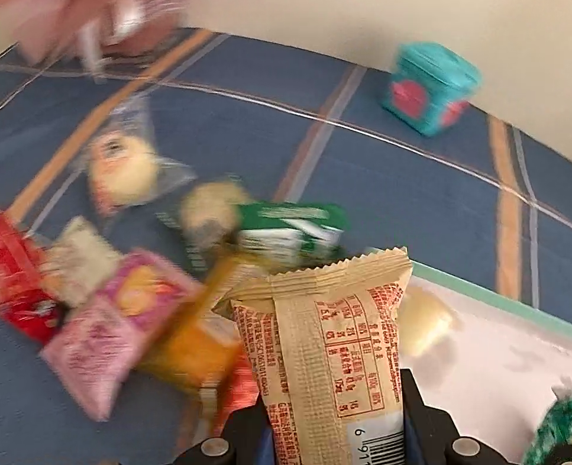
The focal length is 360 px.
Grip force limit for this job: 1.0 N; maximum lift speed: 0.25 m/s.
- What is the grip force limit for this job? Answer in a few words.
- 1.0 N
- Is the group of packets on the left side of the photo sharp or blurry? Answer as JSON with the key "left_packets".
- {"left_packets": "blurry"}
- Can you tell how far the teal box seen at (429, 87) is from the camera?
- The range from the camera to the teal box seen at (429, 87) is 33.7cm.
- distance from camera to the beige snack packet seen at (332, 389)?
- The z-distance from the camera to the beige snack packet seen at (332, 389) is 8.7cm.
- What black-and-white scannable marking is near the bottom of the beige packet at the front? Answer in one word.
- Barcode
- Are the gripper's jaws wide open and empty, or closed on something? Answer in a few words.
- Closed on a packet
